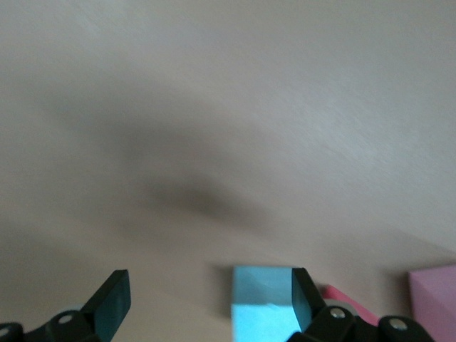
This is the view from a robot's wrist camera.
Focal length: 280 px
The distance separating the blue block seen at [263, 303] from the fingertips is 0.065 m.
